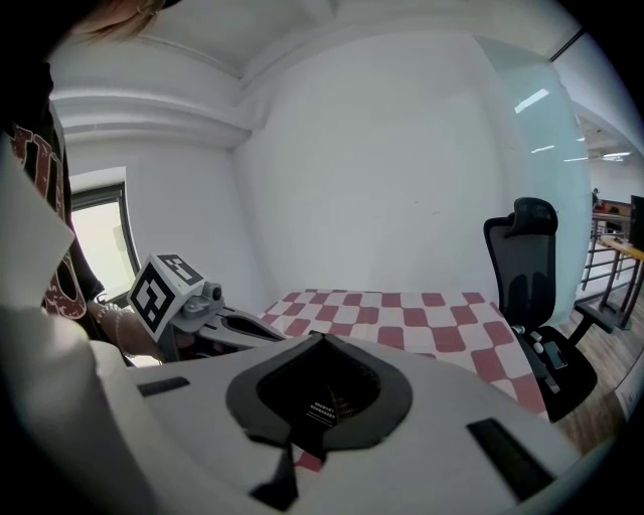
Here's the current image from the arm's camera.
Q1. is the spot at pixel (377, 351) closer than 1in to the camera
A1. no

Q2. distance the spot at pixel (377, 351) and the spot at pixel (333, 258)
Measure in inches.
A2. 44.9

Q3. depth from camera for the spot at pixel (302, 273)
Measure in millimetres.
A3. 1396

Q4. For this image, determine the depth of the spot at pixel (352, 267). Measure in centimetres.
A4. 117.0

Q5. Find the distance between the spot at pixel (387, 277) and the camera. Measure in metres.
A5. 1.077

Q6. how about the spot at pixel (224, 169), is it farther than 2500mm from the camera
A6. no

